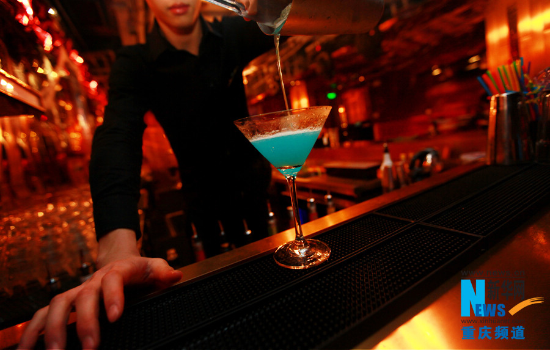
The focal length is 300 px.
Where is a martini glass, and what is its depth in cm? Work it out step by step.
Pixel: (288, 160)
Edge pixels: (281, 110), (303, 268)
Span in the image = √((303 - 281)² + (268 - 110)²) = 160 px
True span ≈ 20.2 cm
Distance from the camera = focal length · true span / span in the image = 300 · 20.2 / 160 = 37.9 cm
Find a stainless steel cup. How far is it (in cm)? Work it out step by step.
Pixel: (508, 131)
Edge pixels: (507, 92), (509, 164)
Span in the image = √((509 - 507)² + (164 - 92)²) = 72 px
True span ≈ 15.1 cm
Distance from the camera = focal length · true span / span in the image = 300 · 15.1 / 72 = 62.9 cm
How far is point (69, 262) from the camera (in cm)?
62.9
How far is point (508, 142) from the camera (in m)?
0.629
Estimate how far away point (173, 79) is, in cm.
68.4
